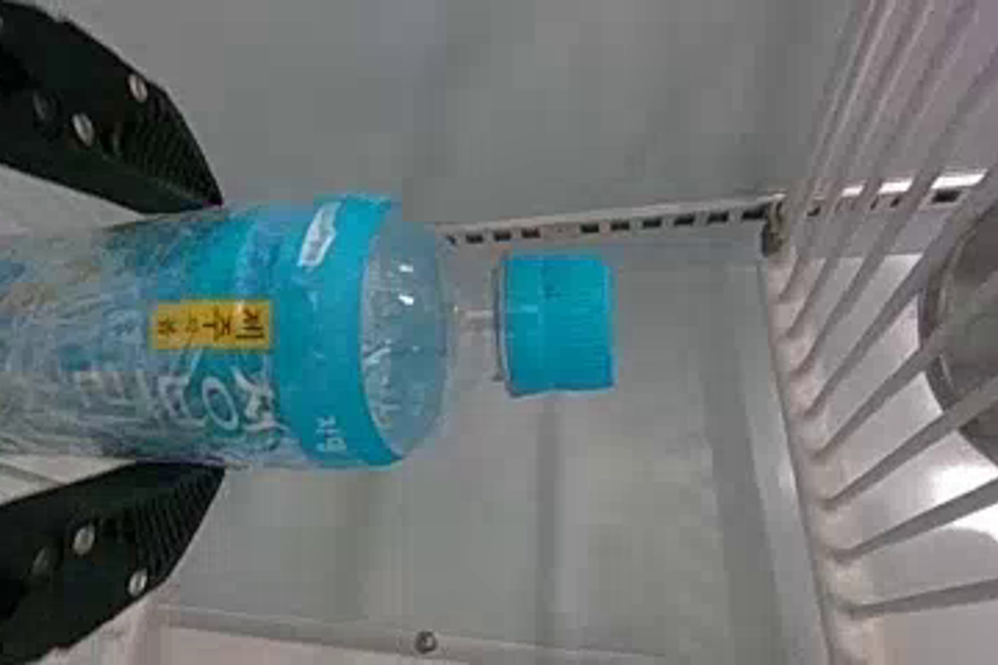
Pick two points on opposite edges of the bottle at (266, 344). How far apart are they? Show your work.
Real size ≈ 5.6 cm
Opposite edges: (266, 206), (266, 464)
Apparent size = 464 - 206 = 258 px
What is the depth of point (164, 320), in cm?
12.2
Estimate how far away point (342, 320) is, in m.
0.11
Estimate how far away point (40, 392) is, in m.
0.14
